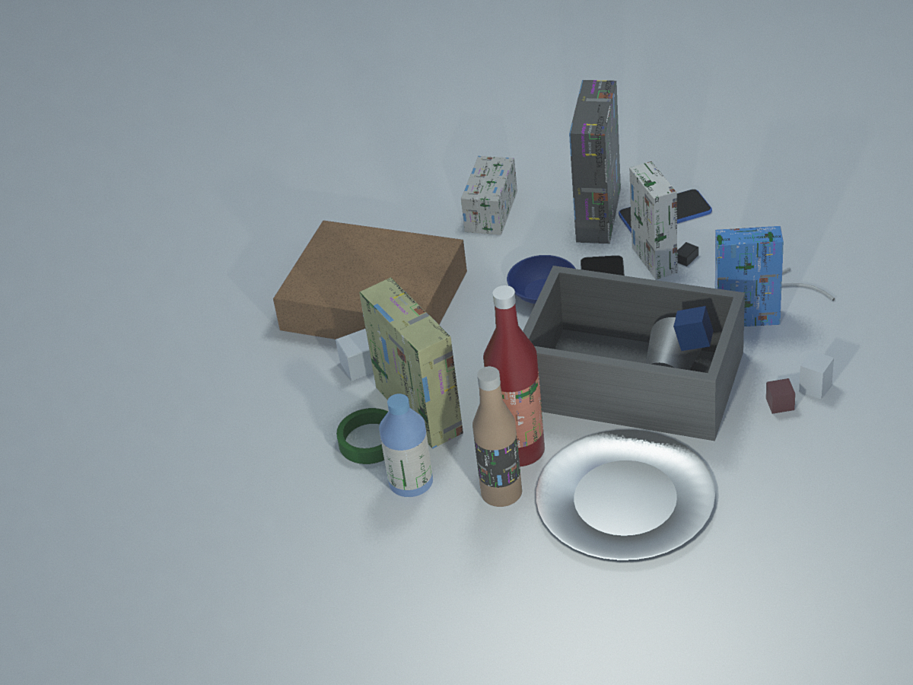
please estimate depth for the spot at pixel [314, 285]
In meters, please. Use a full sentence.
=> Seen from the camera, the spot at pixel [314, 285] lies at a depth of 2.70 metres.
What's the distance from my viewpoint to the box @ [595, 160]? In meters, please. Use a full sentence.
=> In this image, the depth of the box @ [595, 160] is roughly 2.71 metres.
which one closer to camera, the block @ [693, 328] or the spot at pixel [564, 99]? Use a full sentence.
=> Weighing the block @ [693, 328] against the spot at pixel [564, 99] for camera distance, the nearer is the block @ [693, 328].
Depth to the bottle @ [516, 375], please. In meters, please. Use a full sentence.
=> The depth of the bottle @ [516, 375] is 2.33 metres.
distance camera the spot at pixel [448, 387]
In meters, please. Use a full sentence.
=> Measured from the camera, the spot at pixel [448, 387] is 2.44 metres away.
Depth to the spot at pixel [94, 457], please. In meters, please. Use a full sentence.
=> The z-distance from the camera to the spot at pixel [94, 457] is 2.55 metres.
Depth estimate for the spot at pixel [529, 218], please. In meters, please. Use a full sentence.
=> Along the camera's viewing axis, the spot at pixel [529, 218] is 2.90 metres out.
